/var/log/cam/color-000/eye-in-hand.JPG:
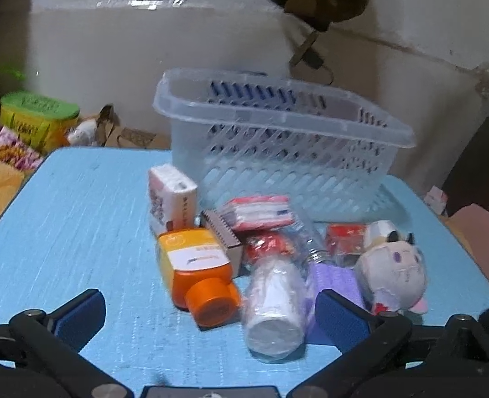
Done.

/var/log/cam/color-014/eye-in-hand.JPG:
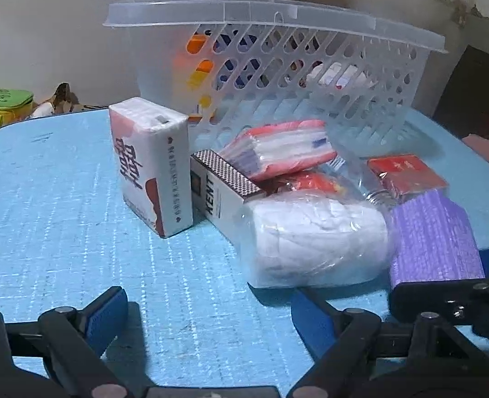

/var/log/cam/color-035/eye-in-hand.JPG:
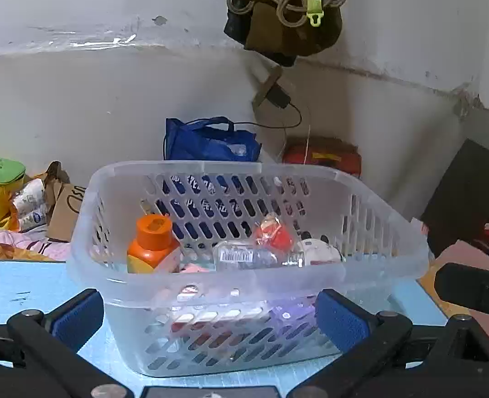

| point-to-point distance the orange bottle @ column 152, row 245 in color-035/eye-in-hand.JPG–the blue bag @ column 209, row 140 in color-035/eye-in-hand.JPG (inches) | 24.7 |
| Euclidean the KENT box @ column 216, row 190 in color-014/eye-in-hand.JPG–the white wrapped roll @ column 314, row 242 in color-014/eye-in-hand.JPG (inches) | 2.8 |
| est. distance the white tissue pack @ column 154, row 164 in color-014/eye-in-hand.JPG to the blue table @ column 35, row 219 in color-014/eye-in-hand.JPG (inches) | 4.3 |
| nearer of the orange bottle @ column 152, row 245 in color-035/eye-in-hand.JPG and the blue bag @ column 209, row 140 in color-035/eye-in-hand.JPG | orange bottle |
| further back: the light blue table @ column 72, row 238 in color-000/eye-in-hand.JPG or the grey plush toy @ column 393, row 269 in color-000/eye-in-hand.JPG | light blue table |
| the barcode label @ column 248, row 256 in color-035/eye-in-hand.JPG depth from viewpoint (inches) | 12.2 |
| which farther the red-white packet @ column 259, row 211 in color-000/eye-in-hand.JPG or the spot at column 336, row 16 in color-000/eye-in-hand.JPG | spot at column 336, row 16 in color-000/eye-in-hand.JPG |
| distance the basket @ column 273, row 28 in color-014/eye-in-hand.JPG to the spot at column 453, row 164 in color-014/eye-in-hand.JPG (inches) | 10.4 |
